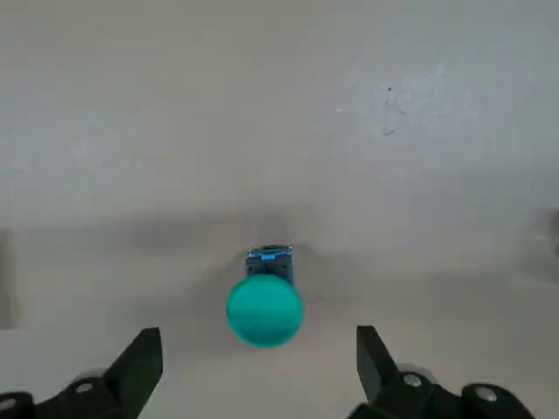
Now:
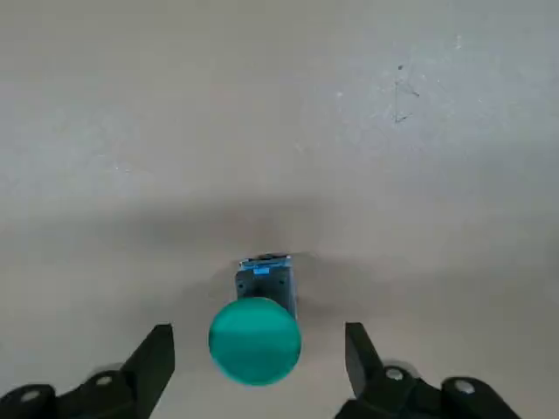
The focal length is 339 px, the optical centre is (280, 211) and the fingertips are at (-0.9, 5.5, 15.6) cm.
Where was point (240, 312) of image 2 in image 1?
[253, 283]
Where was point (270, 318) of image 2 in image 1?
[278, 290]
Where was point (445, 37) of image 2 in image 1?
[427, 66]
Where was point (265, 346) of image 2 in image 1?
[273, 313]
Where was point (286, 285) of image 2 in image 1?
[289, 270]
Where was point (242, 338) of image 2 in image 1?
[254, 306]
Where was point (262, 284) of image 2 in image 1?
[269, 266]
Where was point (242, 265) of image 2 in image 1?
[250, 253]
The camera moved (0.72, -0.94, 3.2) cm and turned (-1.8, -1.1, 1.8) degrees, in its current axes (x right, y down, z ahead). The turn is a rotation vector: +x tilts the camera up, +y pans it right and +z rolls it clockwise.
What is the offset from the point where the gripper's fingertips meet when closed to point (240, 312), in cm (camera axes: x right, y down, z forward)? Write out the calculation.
Same point in image 1: (253, 283)
Lens distortion: small
Without the rotation = (253, 283) rotated by (1.8, 1.1, -1.8) degrees = (262, 273)
Disparity in y = 273 - 312 = -39 px
Pixels from centre = 273 - 211 = 62 px
Depth = (focal length · move down - pixels from centre · move ahead) / disparity = (339 · (-0.94) - 62 · 3.2) / (-39) = (-318.66 - 198.4) / (-39) = -517.06 / (-39) = 13.3 cm
Right of the camera = (x - centre x) · depth / focal length = (240 - 280) · 13.3 / 339 = -1.6 cm
Down from the camera = (y - centre y) · depth / focal length = (312 - 211) · 13.3 / 339 = 4.0 cm
Offset = (right, down, depth) - fingertips = (-1.6, 4.0, 13.3) - (-0.9, 5.5, 15.6) = (-0.7, -1.5, -2.3) cm
Is that point where the fingertips would close? maybe
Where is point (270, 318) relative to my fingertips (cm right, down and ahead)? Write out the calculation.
Same point in image 1: (278, 290)
Lens distortion: small
Without the rotation = (278, 290) rotated by (1.8, 1.1, -1.8) degrees = (287, 279)
Disparity in y = 279 - 318 = -39 px
Pixels from centre = 279 - 211 = 68 px
Depth = (focal length · move down - pixels from centre · move ahead) / disparity = (339 · (-0.94) - 68 · 3.2) / (-39) = (-318.66 - 217.6) / (-39) = -536.26 / (-39) = 13.8 cm
Right of the camera = (x - centre x) · depth / focal length = (270 - 280) · 13.8 / 339 = -0.4 cm
Down from the camera = (y - centre y) · depth / focal length = (318 - 211) · 13.8 / 339 = 4.4 cm
Offset = (right, down, depth) - fingertips = (-0.4, 4.4, 13.8) - (-0.9, 5.5, 15.6) = (0.5, -1.1, -1.8) cm
Is that point where the fingertips would close? maybe
